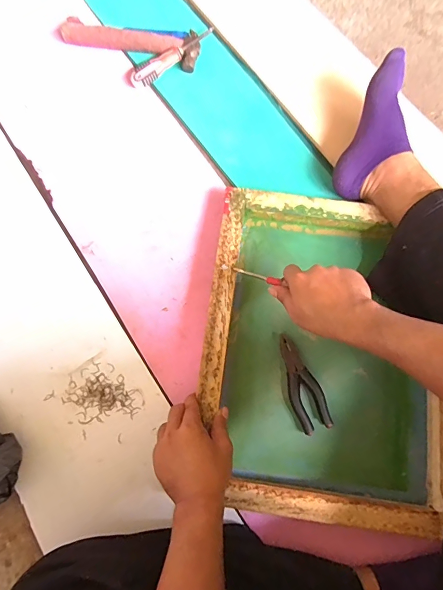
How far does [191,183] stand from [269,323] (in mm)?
282

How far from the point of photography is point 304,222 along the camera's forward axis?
0.641m

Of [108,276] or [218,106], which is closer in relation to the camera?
[108,276]

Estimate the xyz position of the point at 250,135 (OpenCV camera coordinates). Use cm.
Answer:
(5.1, -28.5, 69.5)

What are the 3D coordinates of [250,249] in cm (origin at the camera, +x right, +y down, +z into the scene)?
(4.7, -7.6, 64.0)

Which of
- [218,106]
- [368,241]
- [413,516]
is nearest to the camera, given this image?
[413,516]

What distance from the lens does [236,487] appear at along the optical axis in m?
0.515

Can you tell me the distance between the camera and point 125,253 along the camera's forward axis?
637mm

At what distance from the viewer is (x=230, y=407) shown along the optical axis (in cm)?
56.9

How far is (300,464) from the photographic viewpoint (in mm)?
544

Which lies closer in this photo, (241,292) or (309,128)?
(241,292)

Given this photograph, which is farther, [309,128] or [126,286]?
[309,128]

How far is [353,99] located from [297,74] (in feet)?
0.426

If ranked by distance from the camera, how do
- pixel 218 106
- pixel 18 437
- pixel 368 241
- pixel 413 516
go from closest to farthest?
pixel 413 516 < pixel 18 437 < pixel 368 241 < pixel 218 106

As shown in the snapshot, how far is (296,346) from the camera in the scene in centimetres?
59.8

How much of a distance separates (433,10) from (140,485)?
3.358 feet

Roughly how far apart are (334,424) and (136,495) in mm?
298

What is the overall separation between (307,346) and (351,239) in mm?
193

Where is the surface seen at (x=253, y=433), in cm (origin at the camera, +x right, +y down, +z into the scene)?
(4.7, 19.9, 55.9)

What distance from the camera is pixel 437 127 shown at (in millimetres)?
700

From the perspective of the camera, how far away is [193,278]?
635 mm

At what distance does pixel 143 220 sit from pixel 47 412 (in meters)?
0.337

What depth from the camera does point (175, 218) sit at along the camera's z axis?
66.1 centimetres
